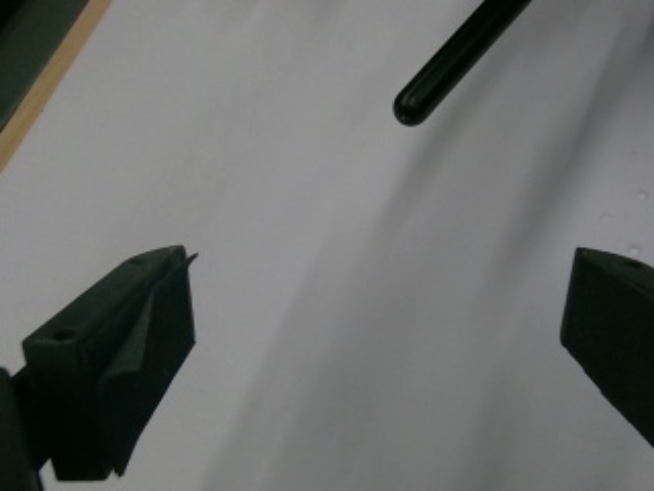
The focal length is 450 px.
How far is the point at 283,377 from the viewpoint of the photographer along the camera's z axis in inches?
7.63

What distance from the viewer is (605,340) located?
0.083 meters

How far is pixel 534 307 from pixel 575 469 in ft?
0.177

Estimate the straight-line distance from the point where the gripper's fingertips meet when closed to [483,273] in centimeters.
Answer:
8.0

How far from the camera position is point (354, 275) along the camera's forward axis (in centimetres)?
19.9

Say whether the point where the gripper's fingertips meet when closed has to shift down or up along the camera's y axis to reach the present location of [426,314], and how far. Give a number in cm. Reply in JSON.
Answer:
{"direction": "down", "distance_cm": 2.0}

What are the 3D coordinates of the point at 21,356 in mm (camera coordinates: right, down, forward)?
(-186, 68, 272)

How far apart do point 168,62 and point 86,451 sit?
1.071ft

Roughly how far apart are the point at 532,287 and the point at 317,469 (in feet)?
0.355

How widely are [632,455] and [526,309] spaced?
2.14 inches

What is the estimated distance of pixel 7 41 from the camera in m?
1.398

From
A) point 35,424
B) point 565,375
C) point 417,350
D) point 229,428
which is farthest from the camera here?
point 229,428

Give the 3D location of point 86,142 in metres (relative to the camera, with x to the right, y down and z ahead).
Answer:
(-0.181, -0.078, 0.337)

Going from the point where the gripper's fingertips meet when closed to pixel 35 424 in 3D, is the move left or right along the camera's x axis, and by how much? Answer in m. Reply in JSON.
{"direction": "left", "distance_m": 0.053}

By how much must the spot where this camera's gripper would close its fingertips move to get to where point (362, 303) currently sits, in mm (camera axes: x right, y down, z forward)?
(4, 18, 78)

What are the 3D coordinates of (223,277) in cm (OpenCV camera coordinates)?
(-5.3, 1.6, 23.0)

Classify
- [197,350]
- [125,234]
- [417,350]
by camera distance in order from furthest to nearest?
1. [125,234]
2. [197,350]
3. [417,350]

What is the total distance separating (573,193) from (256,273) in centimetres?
14.5

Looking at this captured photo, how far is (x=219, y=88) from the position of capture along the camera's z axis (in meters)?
0.294

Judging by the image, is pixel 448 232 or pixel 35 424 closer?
pixel 35 424

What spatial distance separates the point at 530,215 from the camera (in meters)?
0.177

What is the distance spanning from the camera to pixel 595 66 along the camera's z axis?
190mm

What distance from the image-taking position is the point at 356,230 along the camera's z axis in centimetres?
20.7

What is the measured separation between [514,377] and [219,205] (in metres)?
0.173

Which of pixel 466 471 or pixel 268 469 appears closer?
pixel 466 471

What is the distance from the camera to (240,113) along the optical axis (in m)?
0.275

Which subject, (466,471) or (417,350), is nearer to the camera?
(466,471)
